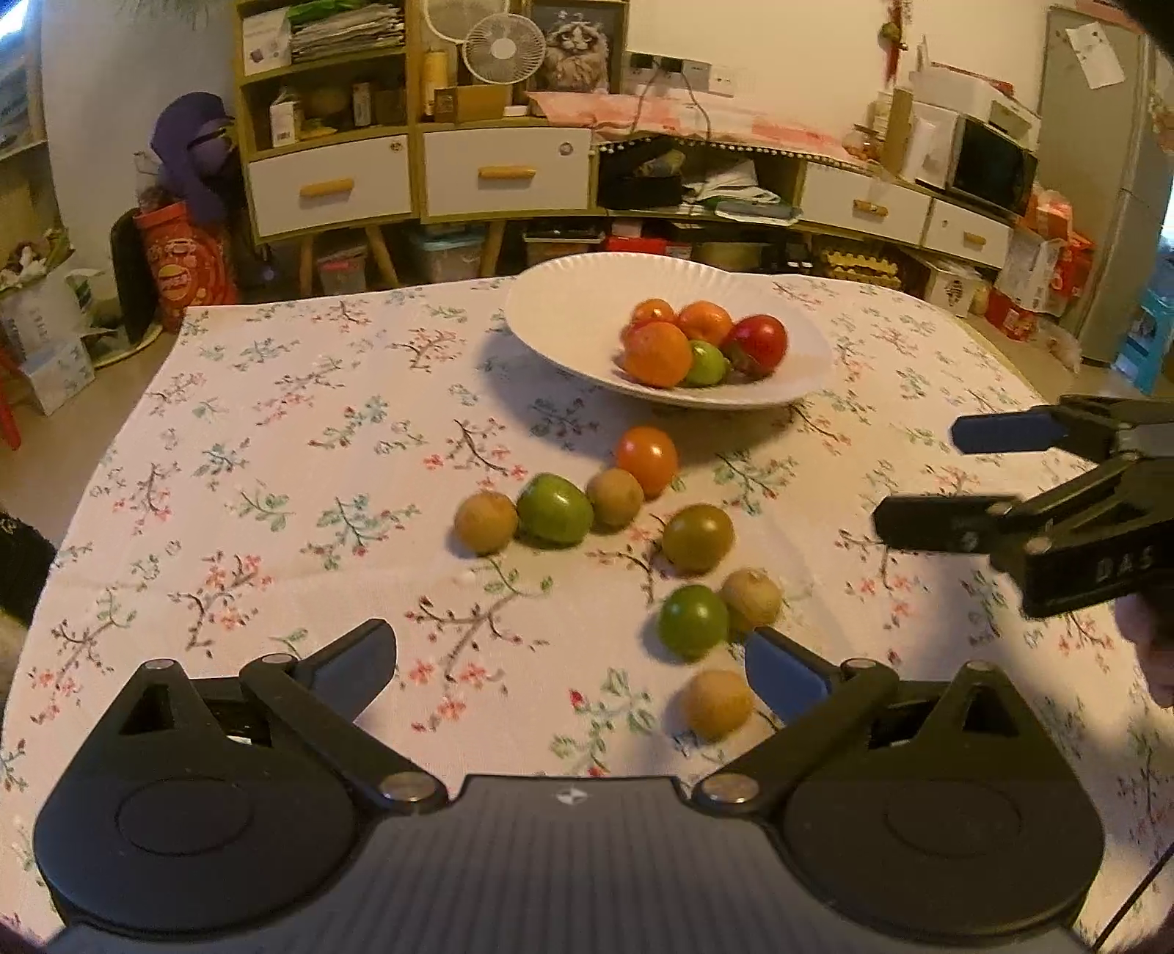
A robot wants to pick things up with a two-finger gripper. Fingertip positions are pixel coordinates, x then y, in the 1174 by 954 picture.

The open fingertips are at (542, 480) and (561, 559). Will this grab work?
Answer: Yes

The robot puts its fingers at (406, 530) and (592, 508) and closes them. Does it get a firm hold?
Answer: No

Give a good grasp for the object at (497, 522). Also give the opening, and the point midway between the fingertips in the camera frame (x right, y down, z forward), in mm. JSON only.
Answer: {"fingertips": [[525, 473], [577, 569]], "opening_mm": 61, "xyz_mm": [-9, 6, 242]}

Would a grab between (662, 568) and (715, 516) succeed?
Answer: Yes

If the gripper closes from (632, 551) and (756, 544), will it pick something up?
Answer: Yes

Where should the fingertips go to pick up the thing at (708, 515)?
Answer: [[645, 540], [745, 545]]

